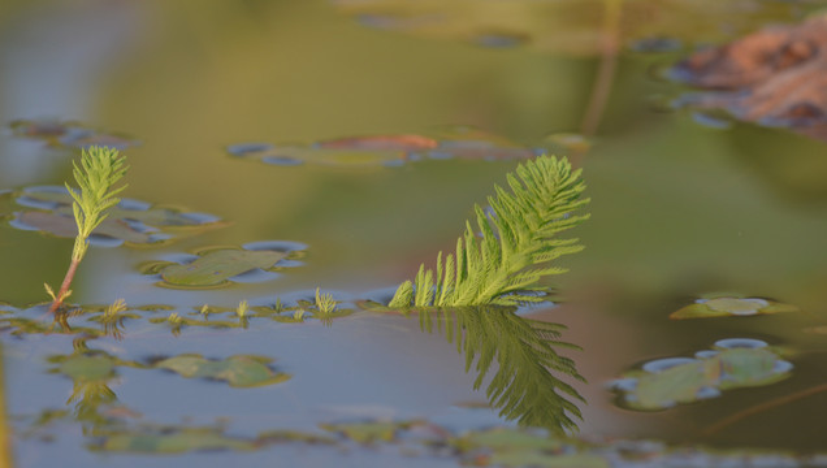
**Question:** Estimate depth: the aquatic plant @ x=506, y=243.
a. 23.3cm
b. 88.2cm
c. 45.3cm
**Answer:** b

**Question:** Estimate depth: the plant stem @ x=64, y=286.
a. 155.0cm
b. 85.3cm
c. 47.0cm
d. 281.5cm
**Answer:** b

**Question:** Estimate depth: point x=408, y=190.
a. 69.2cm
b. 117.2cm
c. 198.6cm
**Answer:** b

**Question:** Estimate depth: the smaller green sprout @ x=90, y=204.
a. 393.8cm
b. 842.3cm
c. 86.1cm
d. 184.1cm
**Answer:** c

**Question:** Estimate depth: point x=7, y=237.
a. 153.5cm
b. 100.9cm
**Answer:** b

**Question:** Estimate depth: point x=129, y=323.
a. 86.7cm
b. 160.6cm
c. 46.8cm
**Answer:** a

